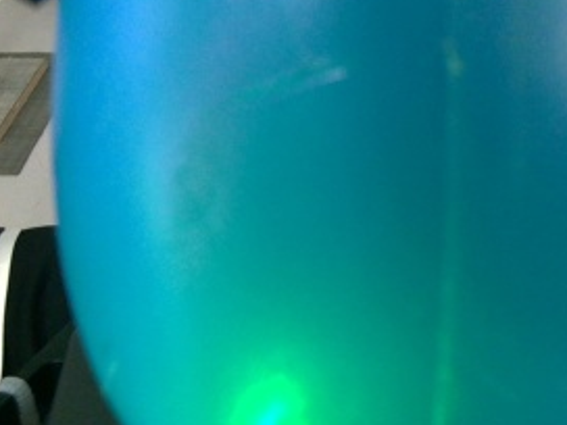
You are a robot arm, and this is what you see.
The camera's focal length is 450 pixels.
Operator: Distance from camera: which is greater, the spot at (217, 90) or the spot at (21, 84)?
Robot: The spot at (21, 84).
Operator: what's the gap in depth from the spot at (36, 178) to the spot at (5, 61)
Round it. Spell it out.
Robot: Thirty-eight centimetres.
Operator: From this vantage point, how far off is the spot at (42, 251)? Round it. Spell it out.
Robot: Thirty-six centimetres.
